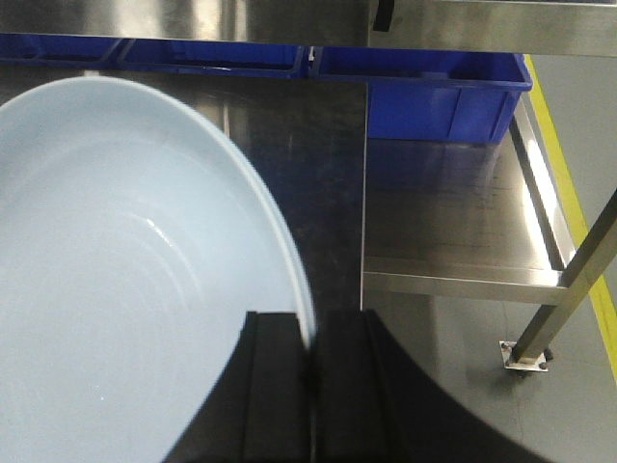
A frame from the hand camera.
Input: At which pixel can you see the steel table, and how far away, in inches?
Output: (290, 126), 20.8 inches
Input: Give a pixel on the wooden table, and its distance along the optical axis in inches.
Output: I can't find the wooden table in this picture.
Input: closer one? the spot at pixel (443, 312) / the pale blue-white plate seen at (126, 271)
Tell me briefly.
Output: It's the pale blue-white plate seen at (126, 271).
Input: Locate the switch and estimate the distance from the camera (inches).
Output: I can't find the switch in this picture.
